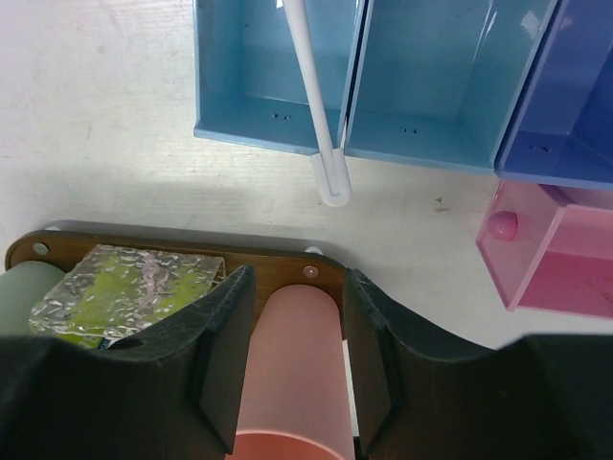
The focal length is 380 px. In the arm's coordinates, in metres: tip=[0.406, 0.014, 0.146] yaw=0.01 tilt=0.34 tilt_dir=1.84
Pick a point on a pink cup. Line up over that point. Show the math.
Pink cup: at (294, 416)
Where the gripper would land: (317, 156)
Gap right in the picture ≈ -0.001 m
Gap up in the picture ≈ -0.088 m
Picture right, in the arm's axes = (cos(yaw), sin(yaw)) = (cos(0.01), sin(0.01)) = (1.000, 0.010)
Picture up, in the arm's axes = (-sin(yaw), cos(yaw)) = (-0.010, 1.000)
Move = gap right · picture right + gap up · picture up = -0.001 · (1.000, 0.010) + (-0.088) · (-0.010, 1.000) = (0.000, -0.088) m
Goal = tip + move = (0.406, 0.014) + (0.000, -0.088) = (0.406, -0.074) m
Distance to move = √(0.000² + (-0.088)²) = 0.088 m
Lined up before the move (within 0.02 m)? 0.088 ≥ 0.02, so no
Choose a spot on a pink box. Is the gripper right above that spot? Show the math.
Pink box: at (546, 235)
Where the gripper would land: (317, 156)
Gap right in the picture ≈ 0.127 m
Gap up in the picture ≈ -0.011 m
Picture right, in the arm's axes = (cos(yaw), sin(yaw)) = (cos(0.01), sin(0.01)) = (1.000, 0.010)
Picture up, in the arm's axes = (-sin(yaw), cos(yaw)) = (-0.010, 1.000)
Move = gap right · picture right + gap up · picture up = 0.127 · (1.000, 0.010) + (-0.011) · (-0.010, 1.000) = (0.127, -0.010) m
Goal = tip + move = (0.406, 0.014) + (0.127, -0.010) = (0.533, 0.004) m
Distance to move = √(0.127² + (-0.010)²) = 0.127 m
Lined up (within 0.02 m)? 0.127 ≥ 0.02, so no
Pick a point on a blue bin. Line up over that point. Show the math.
Blue bin: at (558, 143)
Where the gripper would land: (317, 156)
Gap right in the picture ≈ 0.147 m
Gap up in the picture ≈ 0.024 m
Picture right, in the arm's axes = (cos(yaw), sin(yaw)) = (cos(0.01), sin(0.01)) = (1.000, 0.010)
Picture up, in the arm's axes = (-sin(yaw), cos(yaw)) = (-0.010, 1.000)
Move = gap right · picture right + gap up · picture up = 0.147 · (1.000, 0.010) + 0.024 · (-0.010, 1.000) = (0.147, 0.025) m
Goal = tip + move = (0.406, 0.014) + (0.147, 0.025) = (0.553, 0.039) m
Distance to move = √(0.147² + 0.025²) = 0.149 m
Lined up before the move (within 0.02 m)? 0.149 ≥ 0.02, so no
